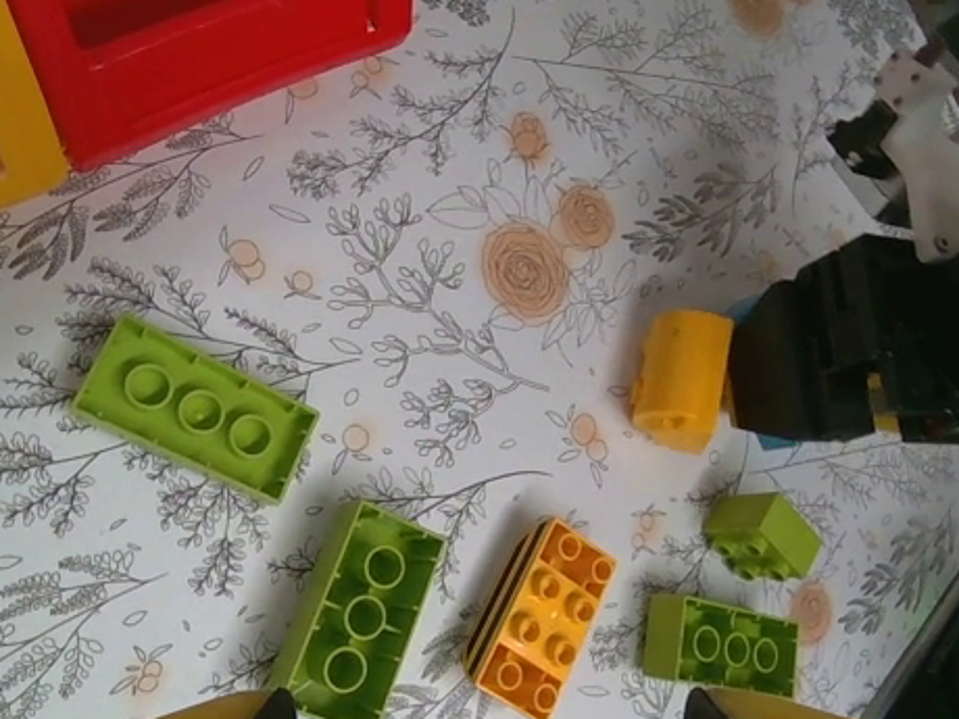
Consider two statements: the orange lego at column 541, row 611 is to the right of the lime green lego at column 151, row 388, and the orange lego at column 541, row 611 is to the left of the lime green lego at column 151, row 388. Which statement holds, the second claim or the first claim?

the first claim

If the lime green lego at column 151, row 388 were stacked directly on top of the orange lego at column 541, row 611, which way would the lime green lego at column 151, row 388 have to shift sideways in the image: right or left?

right

If you scatter-plot the objects' pixel coordinates on matplotlib's default y-up axes without inverting them, which of the lime green lego at column 151, row 388 or the orange lego at column 541, row 611 is plotted lower?

the lime green lego

